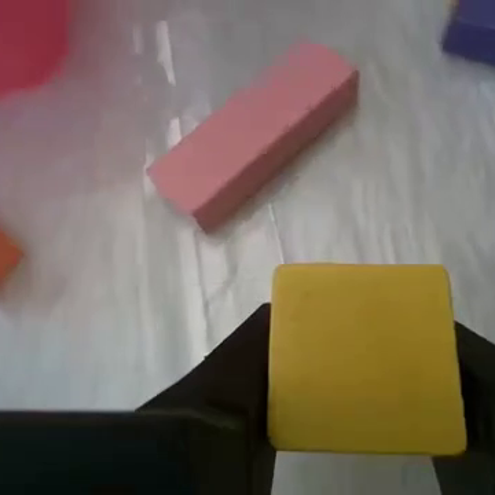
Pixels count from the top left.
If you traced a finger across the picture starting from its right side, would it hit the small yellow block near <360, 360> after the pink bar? no
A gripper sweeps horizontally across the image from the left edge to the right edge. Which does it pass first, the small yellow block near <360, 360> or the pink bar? the pink bar
